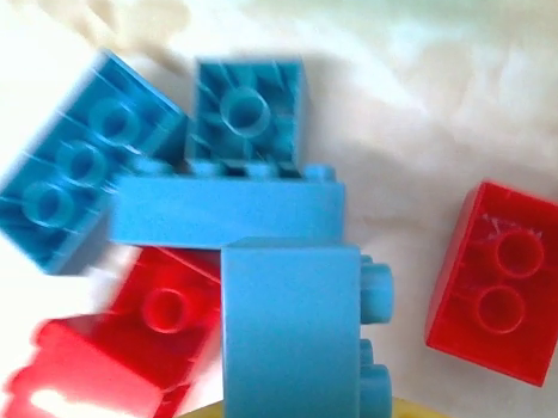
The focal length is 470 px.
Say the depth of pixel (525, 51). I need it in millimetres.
approx. 151 millimetres
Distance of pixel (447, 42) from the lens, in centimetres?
approx. 15.6 centimetres
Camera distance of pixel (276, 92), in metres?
approx. 0.146 metres
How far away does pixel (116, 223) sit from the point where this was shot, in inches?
approx. 5.2 inches
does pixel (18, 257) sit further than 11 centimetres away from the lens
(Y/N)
Y
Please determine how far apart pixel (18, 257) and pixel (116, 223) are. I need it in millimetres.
approx. 62 millimetres
